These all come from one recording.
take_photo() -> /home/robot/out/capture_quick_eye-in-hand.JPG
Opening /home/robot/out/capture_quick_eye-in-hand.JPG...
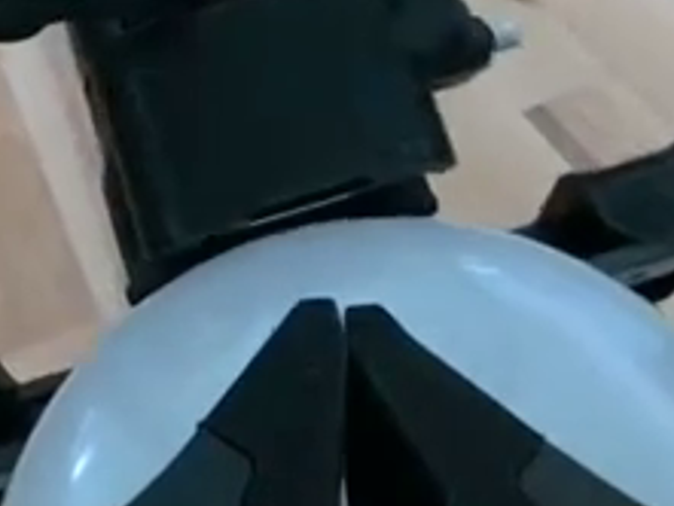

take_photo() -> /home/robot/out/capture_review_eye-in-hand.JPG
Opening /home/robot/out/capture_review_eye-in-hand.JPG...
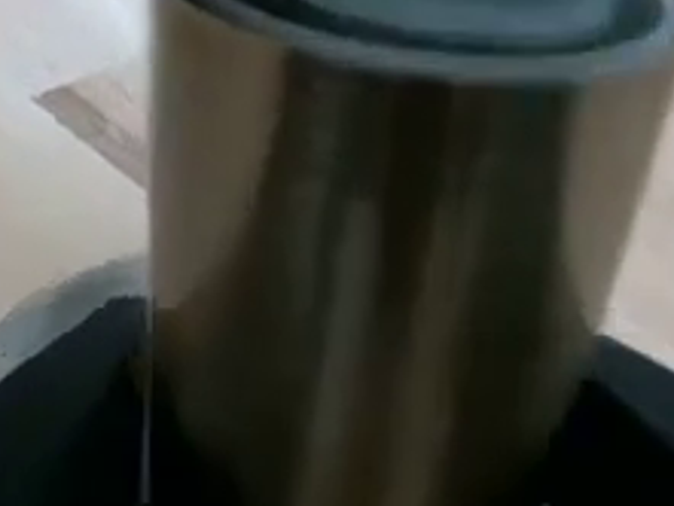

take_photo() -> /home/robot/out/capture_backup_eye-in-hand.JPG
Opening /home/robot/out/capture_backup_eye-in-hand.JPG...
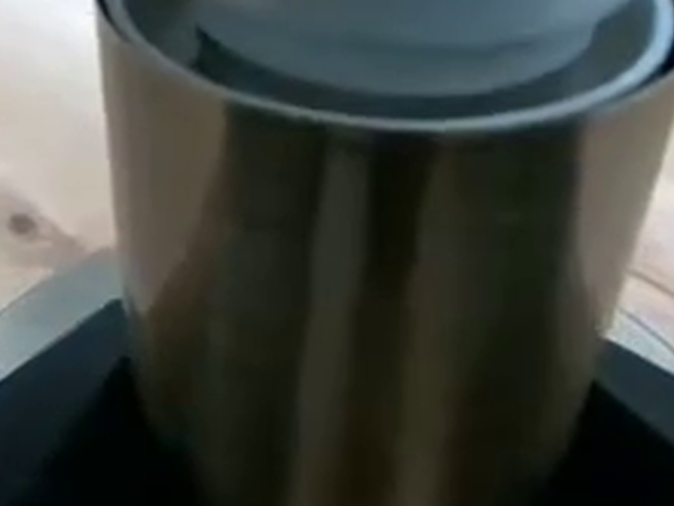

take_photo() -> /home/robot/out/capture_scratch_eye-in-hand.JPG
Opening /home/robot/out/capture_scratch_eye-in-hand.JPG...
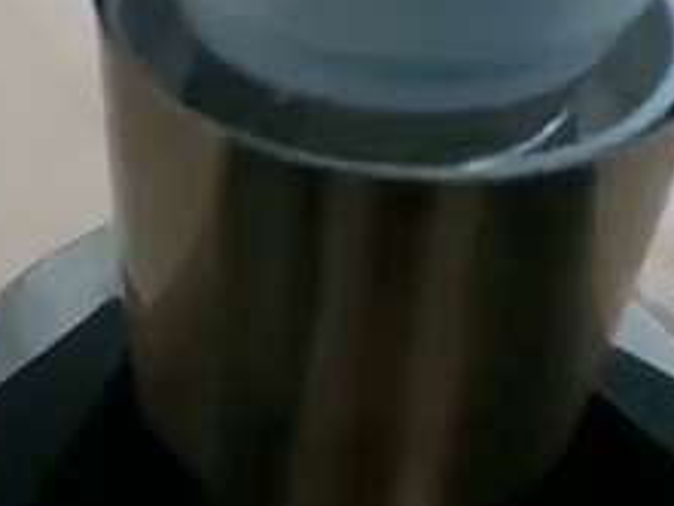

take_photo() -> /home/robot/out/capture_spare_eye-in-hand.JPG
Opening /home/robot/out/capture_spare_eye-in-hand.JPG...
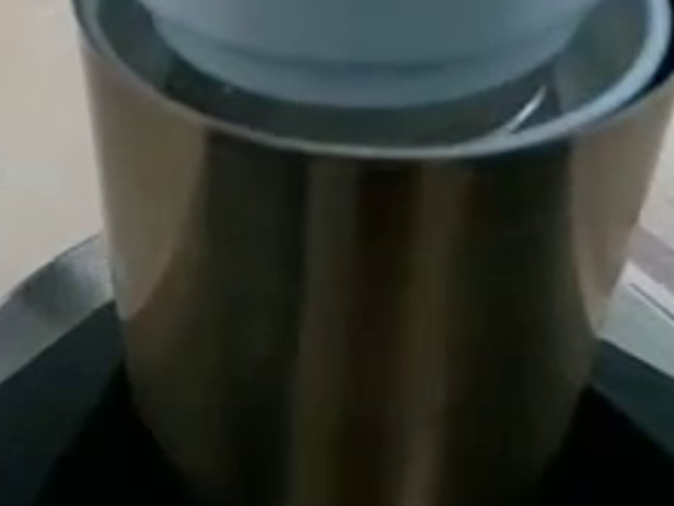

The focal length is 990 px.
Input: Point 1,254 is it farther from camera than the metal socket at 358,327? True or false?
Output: true
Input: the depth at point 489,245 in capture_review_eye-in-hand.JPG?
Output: 6.9 cm
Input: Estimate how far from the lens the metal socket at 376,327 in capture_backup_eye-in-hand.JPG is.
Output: 6.5 cm
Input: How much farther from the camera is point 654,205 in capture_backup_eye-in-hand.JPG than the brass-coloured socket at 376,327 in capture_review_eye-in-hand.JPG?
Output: 10.6 cm
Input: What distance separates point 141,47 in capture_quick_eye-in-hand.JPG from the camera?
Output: 14.3 cm
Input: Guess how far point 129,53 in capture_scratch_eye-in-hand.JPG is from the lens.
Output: 5.9 cm
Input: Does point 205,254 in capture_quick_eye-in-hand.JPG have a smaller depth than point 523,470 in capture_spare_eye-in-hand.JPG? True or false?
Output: false
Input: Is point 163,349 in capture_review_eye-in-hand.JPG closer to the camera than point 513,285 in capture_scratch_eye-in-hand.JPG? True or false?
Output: false
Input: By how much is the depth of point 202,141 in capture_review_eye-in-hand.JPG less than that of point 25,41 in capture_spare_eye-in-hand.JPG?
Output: 12.9 cm
